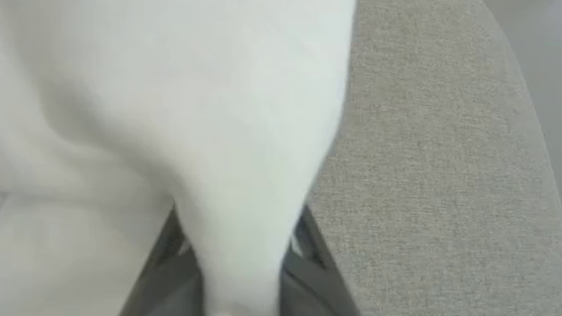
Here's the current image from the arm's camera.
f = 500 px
What distance is the spot at pixel [487, 188] from the camera at? Report lengths in millimeters. Format: JSON Answer: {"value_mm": 274}
please estimate depth for the spot at pixel [336, 194]
Report lengths in millimeters. Format: JSON Answer: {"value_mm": 236}
the spot at pixel [465, 262] further than 400 millimeters from cam
Format: JSON Answer: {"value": false}
Depth reading at the spot at pixel [521, 284]? Report lengths in millimeters. Format: JSON Answer: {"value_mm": 259}
Find the depth of the spot at pixel [497, 113]. Report lengths in millimeters. Format: JSON Answer: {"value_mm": 298}
The spot at pixel [336, 194] and the spot at pixel [487, 188]: distance? Report lengths in millimeters. Format: JSON Answer: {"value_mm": 90}
